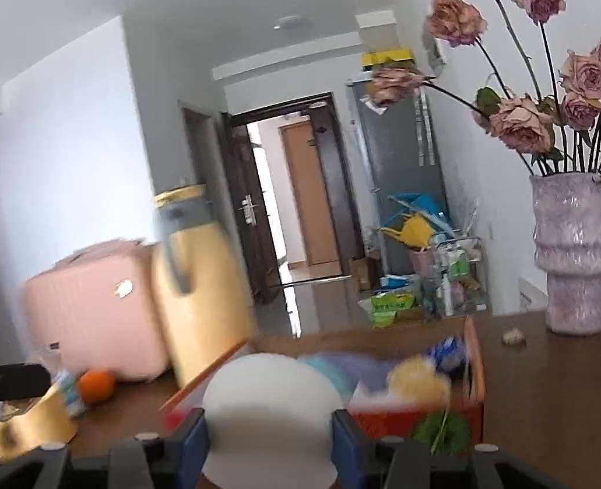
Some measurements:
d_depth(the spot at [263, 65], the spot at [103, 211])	1.6 meters.
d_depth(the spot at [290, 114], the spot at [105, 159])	2.1 meters.
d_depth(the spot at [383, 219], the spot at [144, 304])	2.5 meters.
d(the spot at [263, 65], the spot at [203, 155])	1.3 meters.
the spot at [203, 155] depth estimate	4.2 meters.
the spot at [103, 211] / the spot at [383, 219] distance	2.1 meters.
